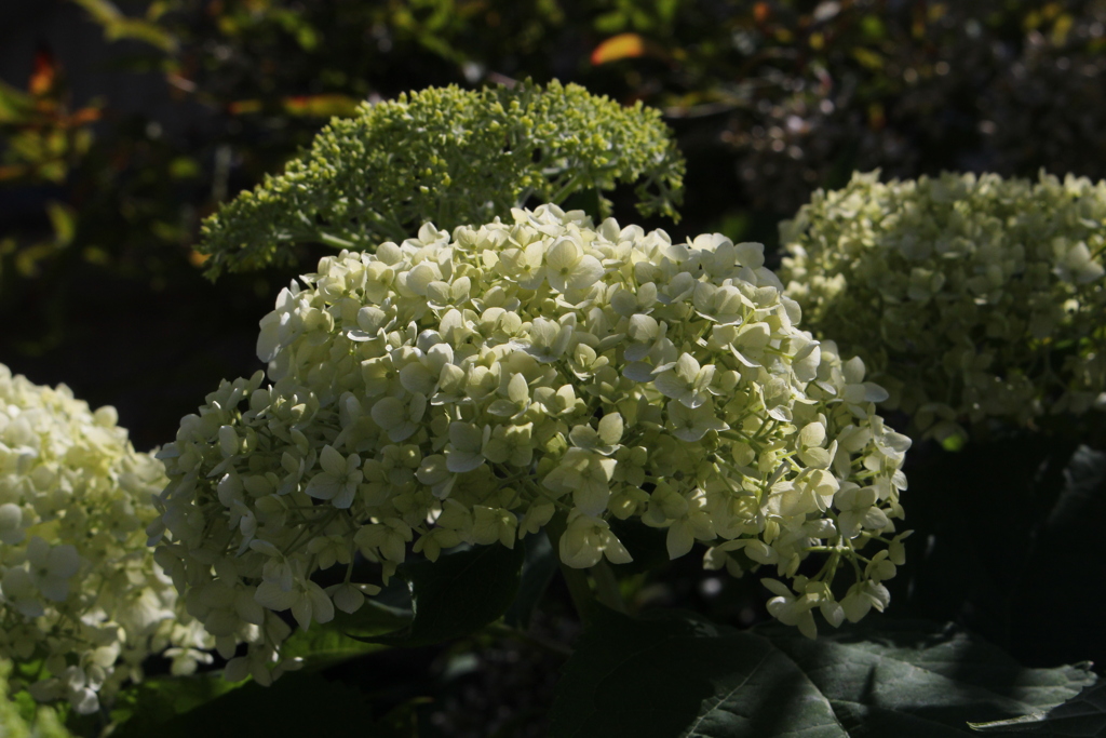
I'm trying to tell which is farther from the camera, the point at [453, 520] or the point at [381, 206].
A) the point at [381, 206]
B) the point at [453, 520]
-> A
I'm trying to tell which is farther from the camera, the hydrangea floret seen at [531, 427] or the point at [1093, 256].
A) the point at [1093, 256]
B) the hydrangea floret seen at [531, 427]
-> A
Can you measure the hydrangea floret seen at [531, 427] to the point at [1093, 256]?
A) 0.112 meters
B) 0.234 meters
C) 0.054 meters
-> B
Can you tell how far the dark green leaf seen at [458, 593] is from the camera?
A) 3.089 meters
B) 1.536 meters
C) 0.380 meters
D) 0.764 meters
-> C
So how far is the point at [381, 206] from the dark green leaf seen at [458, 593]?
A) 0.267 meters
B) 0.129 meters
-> B
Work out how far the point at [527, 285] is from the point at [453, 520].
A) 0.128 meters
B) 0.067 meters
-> B
